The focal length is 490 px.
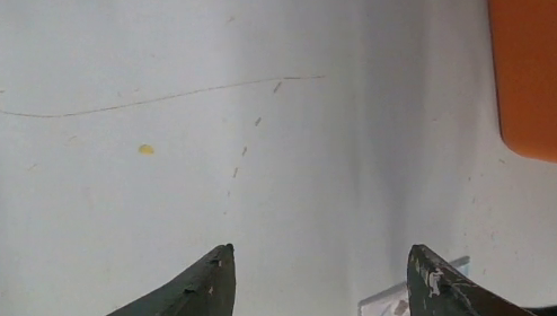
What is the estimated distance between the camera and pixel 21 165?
19.1cm

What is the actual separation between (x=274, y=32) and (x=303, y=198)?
0.085m

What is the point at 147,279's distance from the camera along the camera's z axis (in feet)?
0.727

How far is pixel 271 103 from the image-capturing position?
240mm

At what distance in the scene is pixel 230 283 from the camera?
0.139 metres

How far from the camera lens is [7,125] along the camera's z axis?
187 mm

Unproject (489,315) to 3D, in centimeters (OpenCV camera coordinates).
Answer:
(3.9, 2.9, 8.4)

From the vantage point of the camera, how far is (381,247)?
292 mm

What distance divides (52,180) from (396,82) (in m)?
0.183

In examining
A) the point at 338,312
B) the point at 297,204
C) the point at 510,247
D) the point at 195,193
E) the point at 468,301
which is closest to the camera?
the point at 468,301

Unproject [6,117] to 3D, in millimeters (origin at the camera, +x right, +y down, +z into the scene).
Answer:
(-98, -14, 187)

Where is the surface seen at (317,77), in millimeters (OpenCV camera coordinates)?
(20, -41, 250)

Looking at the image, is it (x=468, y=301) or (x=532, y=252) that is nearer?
(x=468, y=301)

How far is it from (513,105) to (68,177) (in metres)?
0.268

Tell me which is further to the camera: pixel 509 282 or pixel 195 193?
pixel 509 282

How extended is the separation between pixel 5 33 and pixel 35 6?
0.014 meters

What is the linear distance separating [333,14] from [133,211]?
13.6 centimetres

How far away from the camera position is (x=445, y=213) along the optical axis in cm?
31.7

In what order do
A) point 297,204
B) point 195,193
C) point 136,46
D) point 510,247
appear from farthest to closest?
point 510,247, point 297,204, point 195,193, point 136,46

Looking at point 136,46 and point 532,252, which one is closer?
point 136,46

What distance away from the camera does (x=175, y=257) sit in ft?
0.744

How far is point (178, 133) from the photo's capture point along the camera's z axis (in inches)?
8.63

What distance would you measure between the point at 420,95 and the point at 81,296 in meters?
0.209
